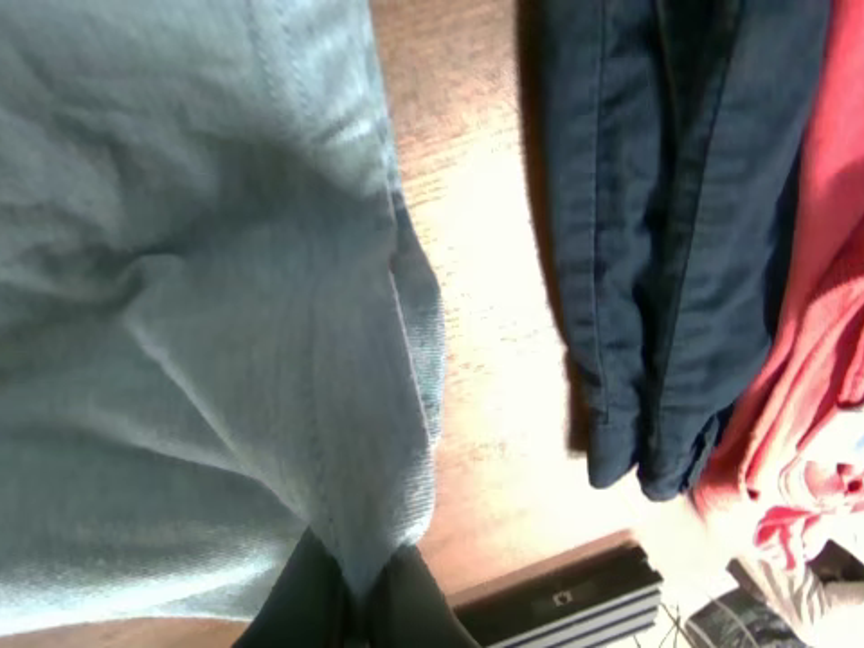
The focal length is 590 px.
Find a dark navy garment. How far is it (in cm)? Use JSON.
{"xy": [679, 78], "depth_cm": 13.2}
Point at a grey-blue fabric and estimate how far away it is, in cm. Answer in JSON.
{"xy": [112, 314], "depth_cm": 14.9}
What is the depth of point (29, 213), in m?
0.135
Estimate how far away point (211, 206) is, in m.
0.139
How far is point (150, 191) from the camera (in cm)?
13.7
